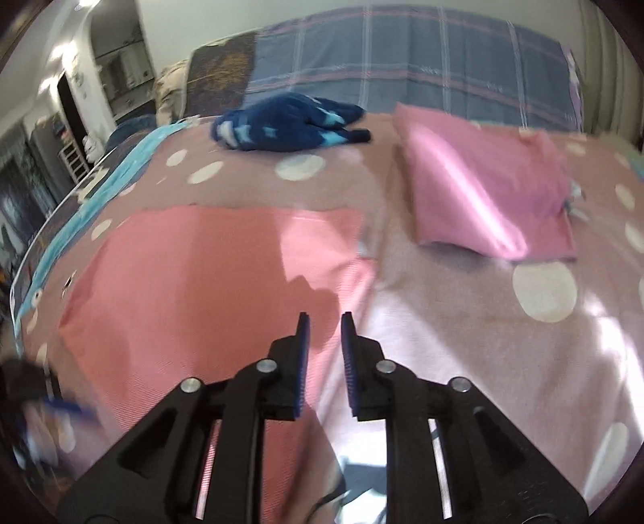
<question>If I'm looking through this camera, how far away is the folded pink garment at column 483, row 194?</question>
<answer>Looks like 195 mm.</answer>
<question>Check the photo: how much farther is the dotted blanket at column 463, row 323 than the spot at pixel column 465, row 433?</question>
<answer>That's about 107 mm.</answer>
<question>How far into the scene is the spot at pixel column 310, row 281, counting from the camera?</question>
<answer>That's 196 mm.</answer>
